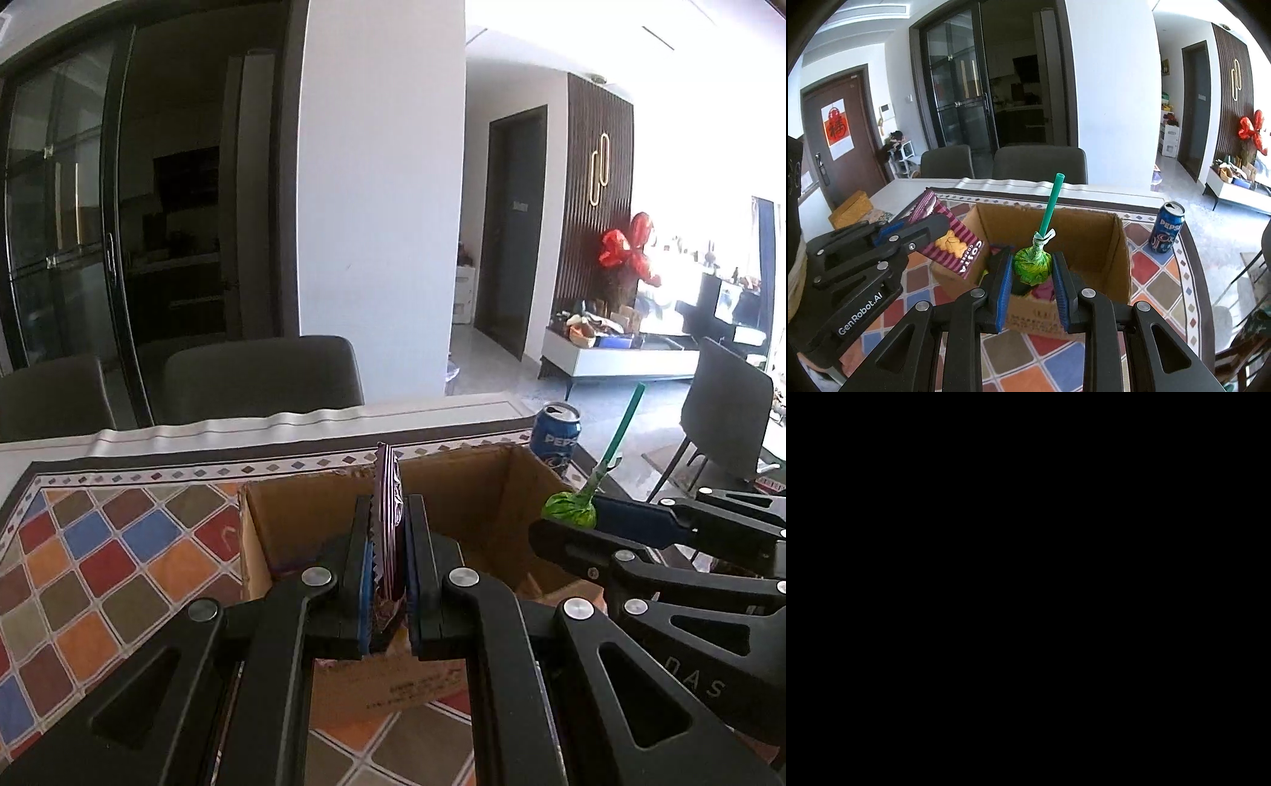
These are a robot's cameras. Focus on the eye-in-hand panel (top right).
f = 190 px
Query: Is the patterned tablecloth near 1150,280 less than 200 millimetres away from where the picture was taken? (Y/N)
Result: N.
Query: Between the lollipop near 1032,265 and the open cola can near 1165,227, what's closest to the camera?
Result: The lollipop.
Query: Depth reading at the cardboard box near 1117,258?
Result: Approx. 230 millimetres.
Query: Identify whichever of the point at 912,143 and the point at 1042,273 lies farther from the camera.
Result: The point at 912,143.
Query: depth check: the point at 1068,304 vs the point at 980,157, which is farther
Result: The point at 980,157.
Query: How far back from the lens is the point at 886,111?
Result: Approx. 1477 millimetres.
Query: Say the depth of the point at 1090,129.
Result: Approx. 1160 millimetres.
